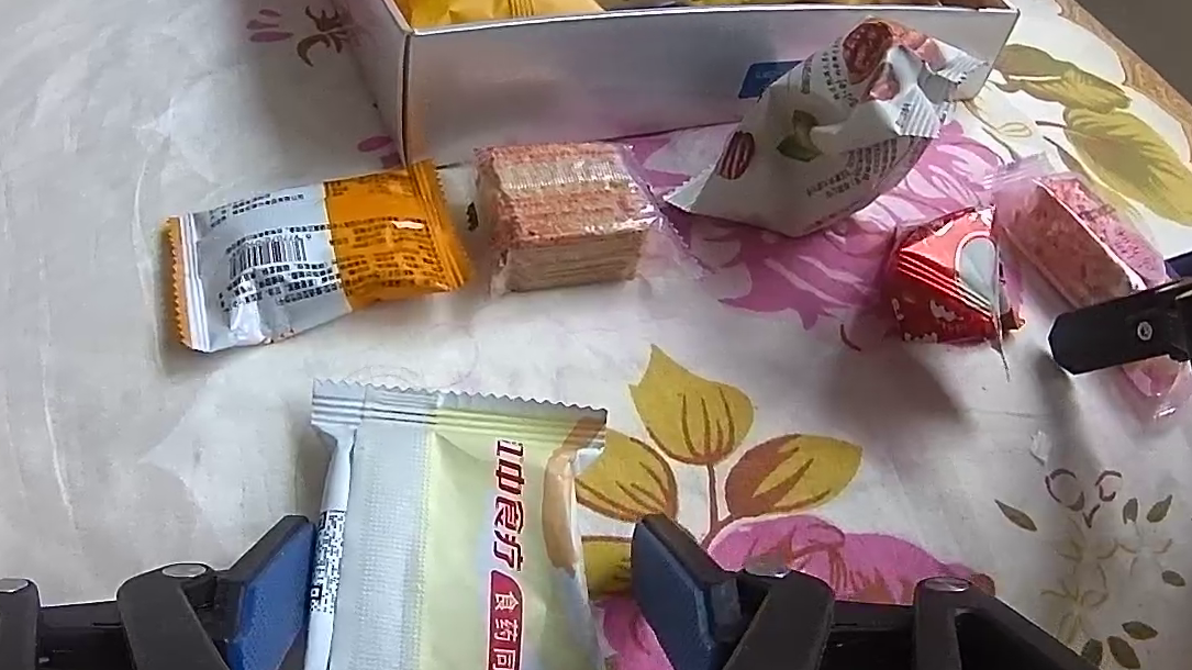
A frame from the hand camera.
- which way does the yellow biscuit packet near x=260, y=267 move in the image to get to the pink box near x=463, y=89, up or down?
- up
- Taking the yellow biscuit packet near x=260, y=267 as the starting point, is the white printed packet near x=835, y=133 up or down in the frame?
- up
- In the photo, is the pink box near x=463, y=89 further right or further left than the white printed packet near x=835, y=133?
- left
